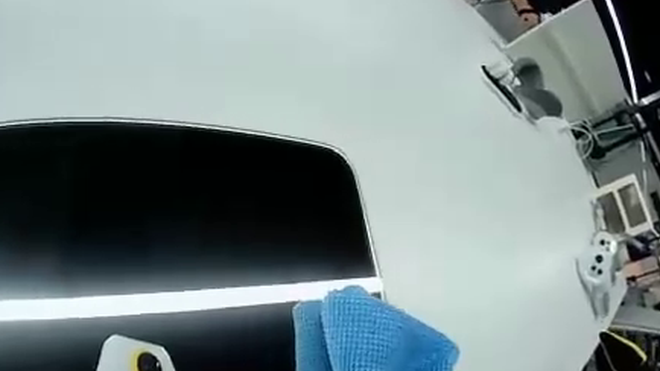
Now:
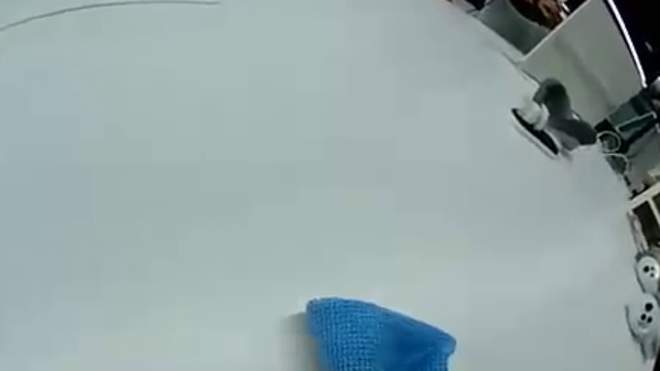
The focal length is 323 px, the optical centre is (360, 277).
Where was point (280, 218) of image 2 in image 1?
[266, 40]
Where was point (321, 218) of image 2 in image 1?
[296, 49]
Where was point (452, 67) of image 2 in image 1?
[432, 22]
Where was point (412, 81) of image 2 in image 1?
[391, 15]
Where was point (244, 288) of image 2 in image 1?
[230, 61]
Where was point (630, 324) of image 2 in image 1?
[580, 274]
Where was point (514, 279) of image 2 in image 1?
[455, 152]
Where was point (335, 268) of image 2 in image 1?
[299, 73]
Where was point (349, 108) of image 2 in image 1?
[333, 10]
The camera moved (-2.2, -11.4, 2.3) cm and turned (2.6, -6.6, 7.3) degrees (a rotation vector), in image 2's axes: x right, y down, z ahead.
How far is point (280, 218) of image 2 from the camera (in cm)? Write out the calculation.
In image 1: (266, 40)
Lens distortion: too large to triangulate
Depth by eye ~ 15.8 cm
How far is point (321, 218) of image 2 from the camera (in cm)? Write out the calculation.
In image 1: (296, 49)
Lens distortion: too large to triangulate
Depth by eye ~ 17.1 cm
